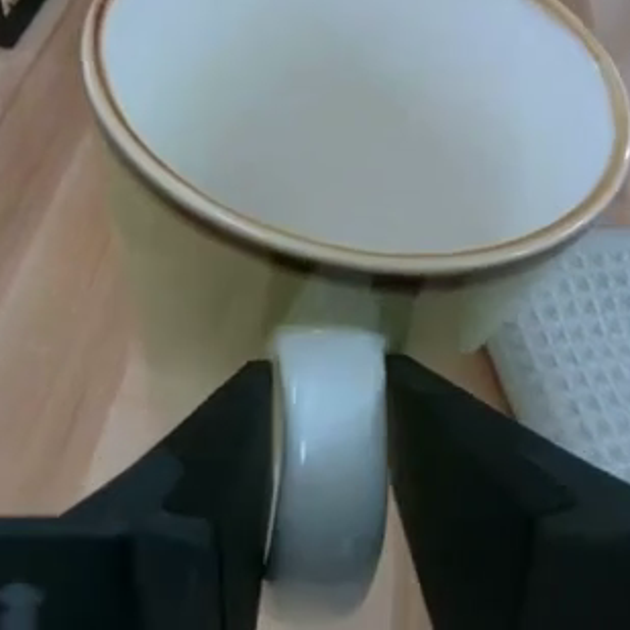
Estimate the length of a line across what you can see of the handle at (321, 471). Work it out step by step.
True span ≈ 1.4 cm
Edge pixels: (282, 470), (386, 473)
Span in the image = sqrt((386 - 282)^2 + (473 - 470)^2) = 104 px
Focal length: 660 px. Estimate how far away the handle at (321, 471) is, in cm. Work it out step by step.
Distance = focal length * true span / span in the image = 660 * 1.4 / 104 = 8.9 cm
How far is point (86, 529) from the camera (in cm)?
3.6
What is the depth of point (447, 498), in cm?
7.7
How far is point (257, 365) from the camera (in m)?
0.101
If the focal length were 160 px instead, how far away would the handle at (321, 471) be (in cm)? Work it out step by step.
Distance = focal length * true span / span in the image = 160 * 1.4 / 104 = 2.2 cm
